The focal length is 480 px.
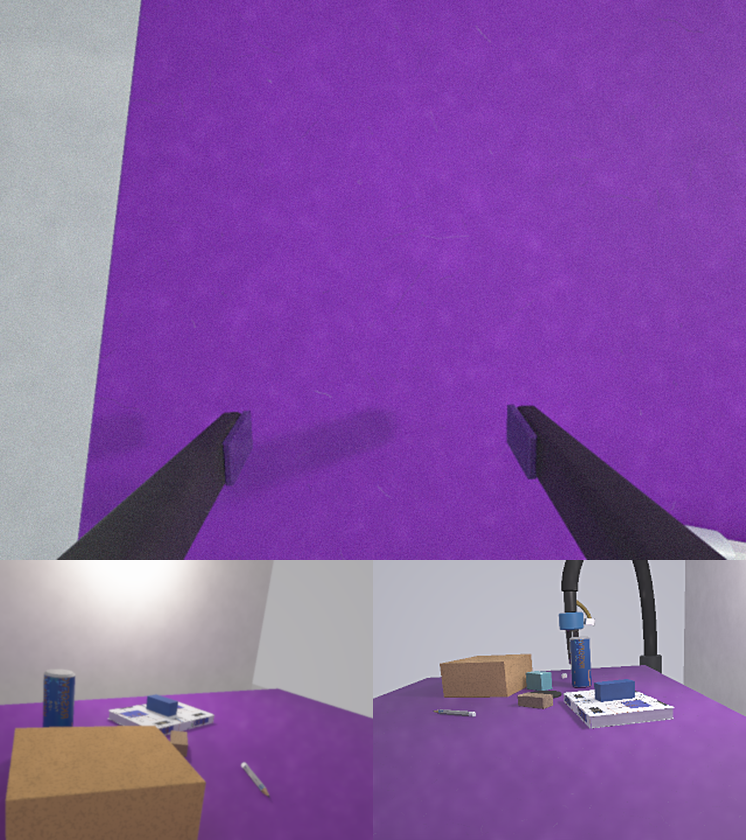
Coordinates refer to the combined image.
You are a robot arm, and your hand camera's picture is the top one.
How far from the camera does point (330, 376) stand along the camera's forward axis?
165mm

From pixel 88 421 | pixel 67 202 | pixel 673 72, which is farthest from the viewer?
pixel 88 421

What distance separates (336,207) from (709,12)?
0.425 ft

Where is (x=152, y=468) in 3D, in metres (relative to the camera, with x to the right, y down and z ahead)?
(-0.079, 0.067, 0.171)

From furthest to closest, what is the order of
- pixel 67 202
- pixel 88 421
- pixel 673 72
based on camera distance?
1. pixel 88 421
2. pixel 67 202
3. pixel 673 72

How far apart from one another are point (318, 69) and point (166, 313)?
95mm

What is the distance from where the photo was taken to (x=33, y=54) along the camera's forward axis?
3.311ft

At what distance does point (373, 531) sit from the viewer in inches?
6.81

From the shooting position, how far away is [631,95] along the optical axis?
150mm

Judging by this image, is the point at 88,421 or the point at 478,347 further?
the point at 88,421

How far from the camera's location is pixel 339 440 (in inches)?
6.62

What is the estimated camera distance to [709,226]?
0.15 m

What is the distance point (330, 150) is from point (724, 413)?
0.16 m

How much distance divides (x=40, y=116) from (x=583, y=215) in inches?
47.97

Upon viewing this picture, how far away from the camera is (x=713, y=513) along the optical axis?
6.68 inches

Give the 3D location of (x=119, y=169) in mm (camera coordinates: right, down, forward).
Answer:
(-553, -240, 1041)

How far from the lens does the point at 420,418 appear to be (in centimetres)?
16.7

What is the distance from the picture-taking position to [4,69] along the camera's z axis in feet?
3.33

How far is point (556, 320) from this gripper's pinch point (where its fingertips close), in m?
0.07

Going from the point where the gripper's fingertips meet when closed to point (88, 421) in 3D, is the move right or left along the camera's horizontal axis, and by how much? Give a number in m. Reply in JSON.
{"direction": "left", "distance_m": 0.671}

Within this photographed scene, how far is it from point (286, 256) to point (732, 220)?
146 mm

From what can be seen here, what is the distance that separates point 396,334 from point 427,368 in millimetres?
16

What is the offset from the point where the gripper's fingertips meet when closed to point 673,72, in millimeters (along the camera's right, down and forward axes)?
(92, -108, 9)

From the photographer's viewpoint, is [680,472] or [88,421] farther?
[88,421]

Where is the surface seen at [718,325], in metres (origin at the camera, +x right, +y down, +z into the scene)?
(0.116, 0.015, 0.160)

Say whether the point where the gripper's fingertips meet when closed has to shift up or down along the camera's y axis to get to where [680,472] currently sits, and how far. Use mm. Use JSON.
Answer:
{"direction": "down", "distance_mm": 25}
